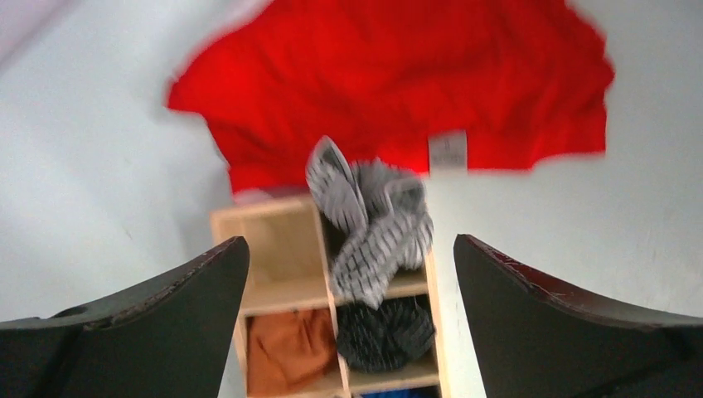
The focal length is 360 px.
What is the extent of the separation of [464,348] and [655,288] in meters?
0.18

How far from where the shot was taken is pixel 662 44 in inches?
11.43

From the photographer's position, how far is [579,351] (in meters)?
0.07

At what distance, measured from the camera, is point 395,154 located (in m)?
0.30

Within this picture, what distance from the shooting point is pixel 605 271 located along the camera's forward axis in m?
0.32

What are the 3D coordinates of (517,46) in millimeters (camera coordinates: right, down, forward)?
(121, -112, 261)

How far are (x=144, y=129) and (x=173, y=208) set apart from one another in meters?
0.07

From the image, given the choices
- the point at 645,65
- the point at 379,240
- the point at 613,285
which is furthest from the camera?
the point at 613,285

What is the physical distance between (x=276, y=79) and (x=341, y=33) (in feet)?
0.20

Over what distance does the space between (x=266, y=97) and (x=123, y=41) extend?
0.14 m

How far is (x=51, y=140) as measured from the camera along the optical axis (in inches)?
12.24

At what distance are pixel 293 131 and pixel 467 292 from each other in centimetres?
21.1

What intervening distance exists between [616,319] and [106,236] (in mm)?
376

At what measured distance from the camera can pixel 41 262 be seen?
32.5 cm

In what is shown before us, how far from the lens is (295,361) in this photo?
277mm

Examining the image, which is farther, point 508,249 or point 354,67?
point 508,249

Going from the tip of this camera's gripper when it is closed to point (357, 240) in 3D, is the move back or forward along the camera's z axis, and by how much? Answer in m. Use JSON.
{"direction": "forward", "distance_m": 0.077}

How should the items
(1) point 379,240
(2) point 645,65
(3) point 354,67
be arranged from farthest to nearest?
(2) point 645,65 → (3) point 354,67 → (1) point 379,240

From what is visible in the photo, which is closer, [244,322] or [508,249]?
[244,322]

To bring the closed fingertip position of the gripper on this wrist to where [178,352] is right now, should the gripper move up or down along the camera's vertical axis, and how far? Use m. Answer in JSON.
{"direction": "down", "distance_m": 0.020}

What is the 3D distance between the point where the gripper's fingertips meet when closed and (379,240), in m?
0.08

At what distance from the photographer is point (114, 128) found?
1.012 ft

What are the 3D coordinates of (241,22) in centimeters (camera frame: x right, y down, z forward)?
(-8.7, -13.6, 27.4)

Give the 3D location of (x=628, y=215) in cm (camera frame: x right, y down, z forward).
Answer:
(24.0, 1.4, 30.9)

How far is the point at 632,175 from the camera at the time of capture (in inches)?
11.98

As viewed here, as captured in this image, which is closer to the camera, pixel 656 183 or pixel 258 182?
pixel 258 182

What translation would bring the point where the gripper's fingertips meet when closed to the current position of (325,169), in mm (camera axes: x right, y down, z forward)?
(-18, -39, 90)
